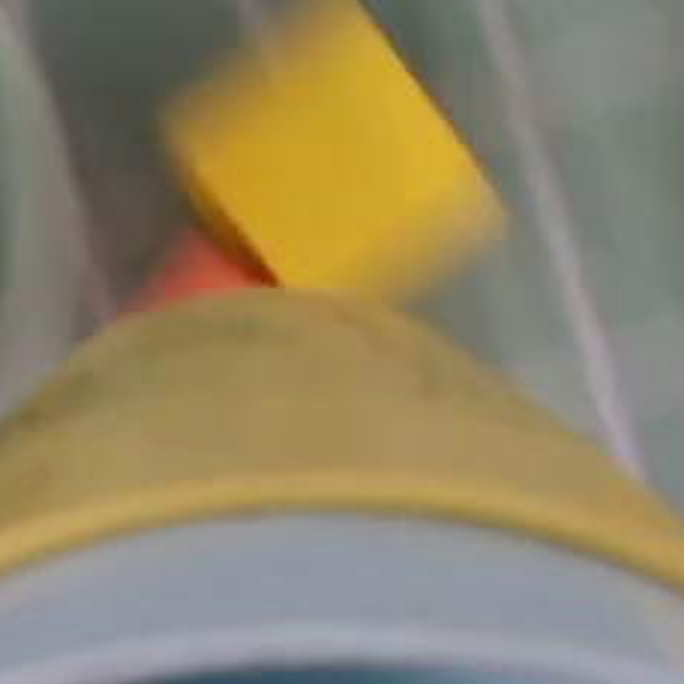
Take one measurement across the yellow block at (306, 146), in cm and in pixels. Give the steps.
Real size ~ 5.2 cm
Opposite edges: (241, 57), (412, 289)
Apparent size = sqrt((412 - 241)**2 + (289 - 57)**2) = 288 px
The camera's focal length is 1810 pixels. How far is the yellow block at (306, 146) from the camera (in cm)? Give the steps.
Distance from the camera = focal length * real size / apparent size = 1810 * 5.2 / 288 = 32.7 cm
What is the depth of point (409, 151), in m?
0.301
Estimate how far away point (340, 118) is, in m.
0.300
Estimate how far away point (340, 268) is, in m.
0.302
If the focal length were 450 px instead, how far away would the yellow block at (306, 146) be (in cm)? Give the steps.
Distance from the camera = focal length * real size / apparent size = 450 * 5.2 / 288 = 8.1 cm
